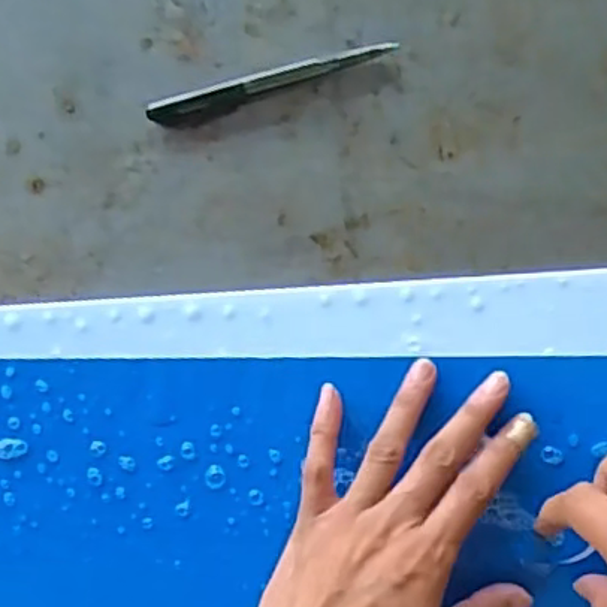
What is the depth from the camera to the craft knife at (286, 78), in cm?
43.3
